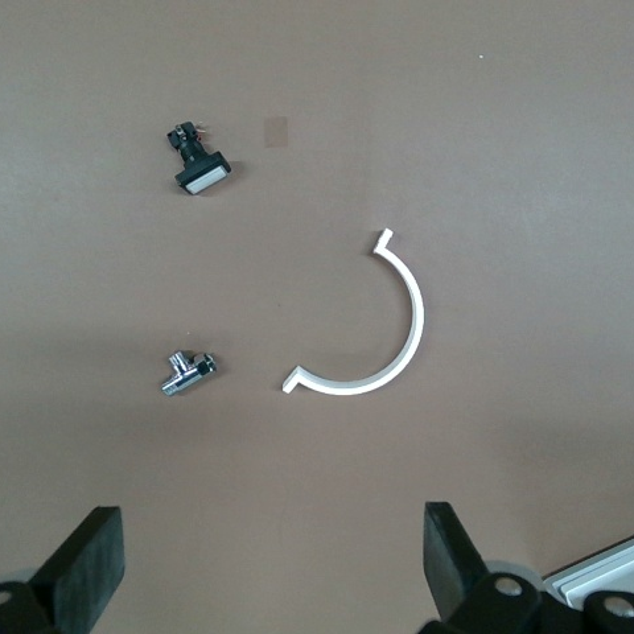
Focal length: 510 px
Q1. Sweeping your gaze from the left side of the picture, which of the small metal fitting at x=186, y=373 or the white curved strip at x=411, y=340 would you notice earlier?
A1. The small metal fitting.

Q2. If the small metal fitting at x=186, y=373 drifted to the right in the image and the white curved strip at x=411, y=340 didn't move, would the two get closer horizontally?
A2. Yes.

